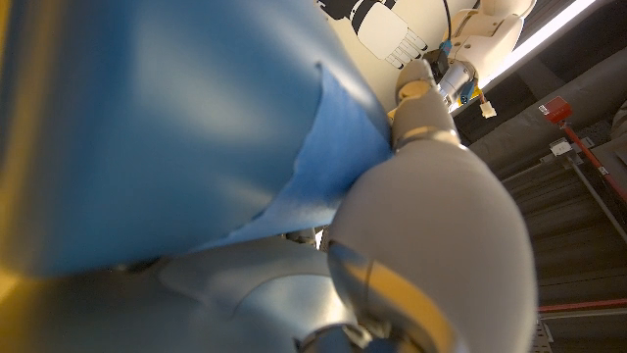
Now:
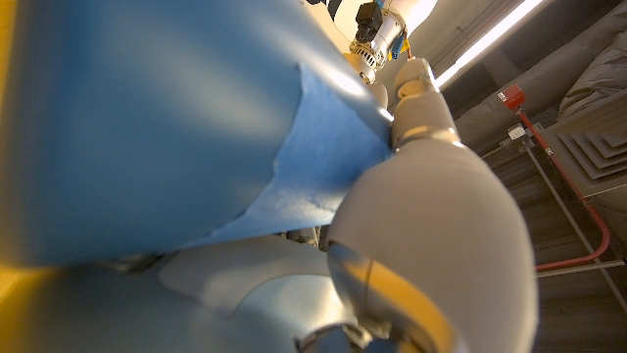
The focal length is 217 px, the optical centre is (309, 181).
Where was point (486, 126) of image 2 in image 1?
[523, 140]
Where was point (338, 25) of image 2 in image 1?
[363, 40]
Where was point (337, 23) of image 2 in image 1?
[362, 37]
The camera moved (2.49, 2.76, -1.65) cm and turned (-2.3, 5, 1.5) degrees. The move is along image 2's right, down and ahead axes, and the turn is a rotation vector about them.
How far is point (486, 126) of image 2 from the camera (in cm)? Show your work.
Same point in image 1: (523, 140)
Lens distortion: small
With the camera's turn undone = (523, 140) rotated by (2.3, -5, -1.5) degrees = (489, 129)
Parallax in x = 489 - 486 = 3 px, too small to triangulate
Estimated depth ≈ 229.6 cm
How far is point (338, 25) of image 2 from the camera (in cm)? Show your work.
Same point in image 1: (363, 40)
Lens distortion: small, but non-square pixels can throw off triangulation
Estimated depth ≈ 345.2 cm
